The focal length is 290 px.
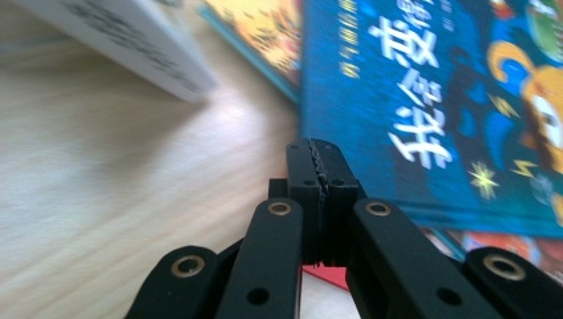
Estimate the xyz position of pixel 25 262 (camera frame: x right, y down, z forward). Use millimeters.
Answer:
(-87, 35, 98)

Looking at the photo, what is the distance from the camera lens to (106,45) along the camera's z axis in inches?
2.75

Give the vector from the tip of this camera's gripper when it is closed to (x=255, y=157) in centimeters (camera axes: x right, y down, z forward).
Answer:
(-2.2, -0.3, 2.5)

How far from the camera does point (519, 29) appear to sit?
199mm

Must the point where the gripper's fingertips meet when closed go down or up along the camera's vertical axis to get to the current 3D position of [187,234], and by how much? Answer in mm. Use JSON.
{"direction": "down", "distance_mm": 29}

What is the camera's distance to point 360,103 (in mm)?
148

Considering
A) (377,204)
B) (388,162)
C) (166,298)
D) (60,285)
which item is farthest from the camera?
(388,162)

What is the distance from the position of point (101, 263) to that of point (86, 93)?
0.068 m

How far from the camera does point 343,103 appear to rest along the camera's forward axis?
141mm

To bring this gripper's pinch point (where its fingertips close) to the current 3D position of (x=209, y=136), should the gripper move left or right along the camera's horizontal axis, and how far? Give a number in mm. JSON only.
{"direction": "left", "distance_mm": 43}

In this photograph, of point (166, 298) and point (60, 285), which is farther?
point (60, 285)

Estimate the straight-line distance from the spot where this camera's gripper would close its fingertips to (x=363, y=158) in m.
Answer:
0.038

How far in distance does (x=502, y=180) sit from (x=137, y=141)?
19.6cm

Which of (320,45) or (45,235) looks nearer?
(45,235)

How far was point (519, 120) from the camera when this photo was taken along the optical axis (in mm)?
181

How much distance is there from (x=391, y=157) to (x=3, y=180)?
0.521 ft

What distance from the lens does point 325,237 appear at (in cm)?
8.2

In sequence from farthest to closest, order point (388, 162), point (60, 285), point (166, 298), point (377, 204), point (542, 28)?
point (542, 28), point (388, 162), point (60, 285), point (377, 204), point (166, 298)

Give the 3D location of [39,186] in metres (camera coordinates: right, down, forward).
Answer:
(-0.088, 0.010, 0.104)

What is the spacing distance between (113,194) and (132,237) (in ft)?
0.060

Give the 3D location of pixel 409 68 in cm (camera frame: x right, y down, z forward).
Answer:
(7.3, -5.2, 16.3)

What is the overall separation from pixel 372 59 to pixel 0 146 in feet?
0.551

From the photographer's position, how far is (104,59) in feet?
0.404

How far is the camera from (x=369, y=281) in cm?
7.1

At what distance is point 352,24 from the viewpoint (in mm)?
156

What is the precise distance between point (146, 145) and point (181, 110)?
0.85 inches

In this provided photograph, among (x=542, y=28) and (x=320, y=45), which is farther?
(x=542, y=28)
